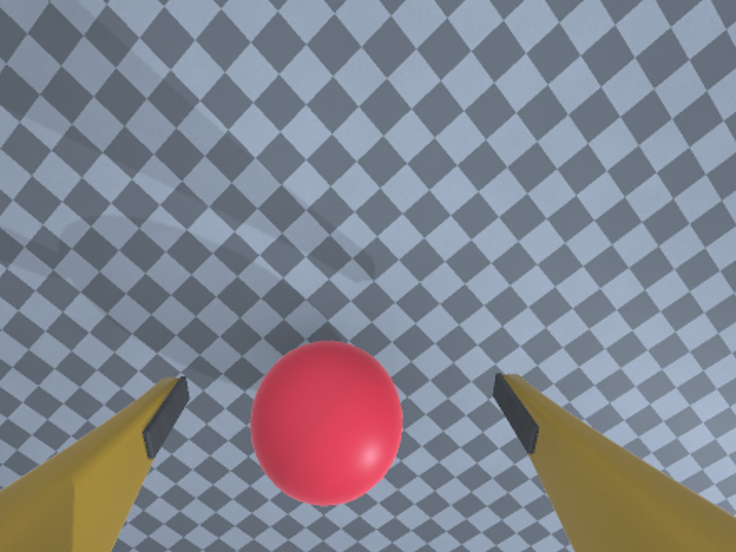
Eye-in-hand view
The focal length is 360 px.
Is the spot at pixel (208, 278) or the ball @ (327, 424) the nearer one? ball @ (327, 424)
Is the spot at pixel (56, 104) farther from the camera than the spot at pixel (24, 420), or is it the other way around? spot at pixel (24, 420)
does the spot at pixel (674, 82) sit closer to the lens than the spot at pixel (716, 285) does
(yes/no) Yes.
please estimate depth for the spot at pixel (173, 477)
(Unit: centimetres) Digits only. 13.6
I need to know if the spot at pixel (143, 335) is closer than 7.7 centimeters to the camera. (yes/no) No.
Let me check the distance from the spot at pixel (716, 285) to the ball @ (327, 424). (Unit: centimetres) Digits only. 12.9
